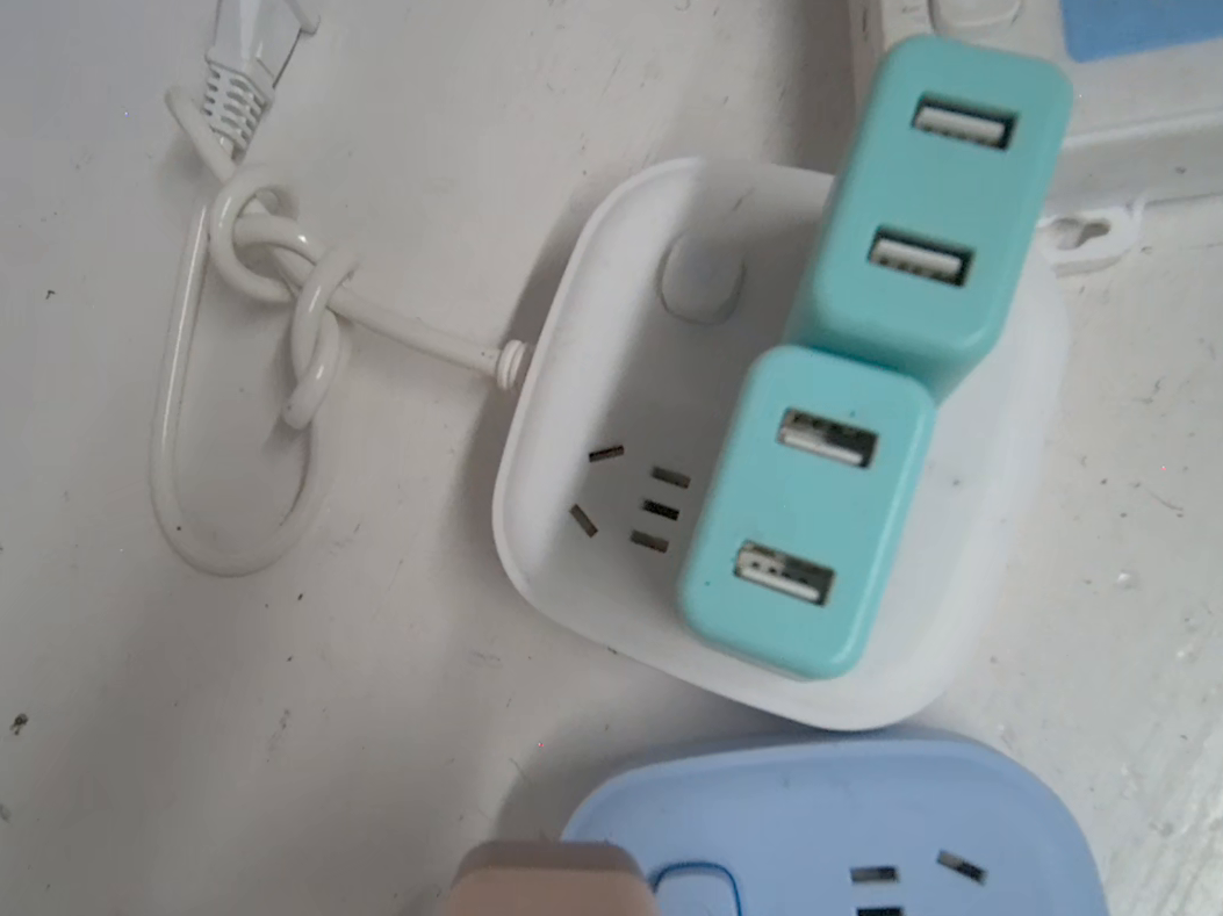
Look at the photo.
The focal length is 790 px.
Depth comparison of the power strip seen at (1192, 115) and the teal plug seen at (959, 138): the farther is the power strip.
